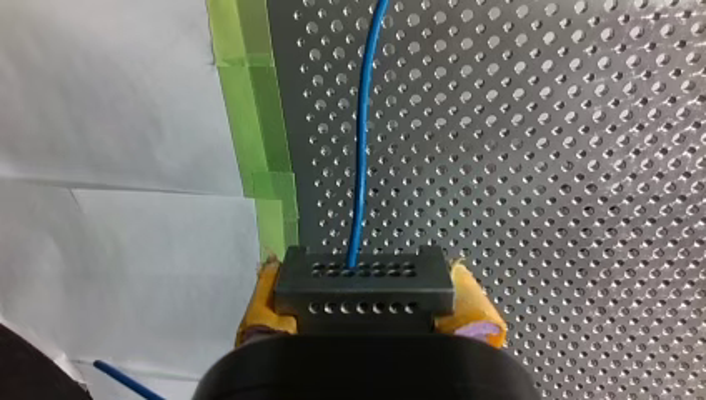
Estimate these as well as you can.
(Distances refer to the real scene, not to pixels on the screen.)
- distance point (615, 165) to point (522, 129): 8 centimetres
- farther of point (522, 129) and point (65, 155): point (65, 155)
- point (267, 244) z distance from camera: 49 centimetres
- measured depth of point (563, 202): 42 centimetres
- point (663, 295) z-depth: 44 centimetres
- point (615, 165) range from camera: 40 centimetres
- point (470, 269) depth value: 46 centimetres
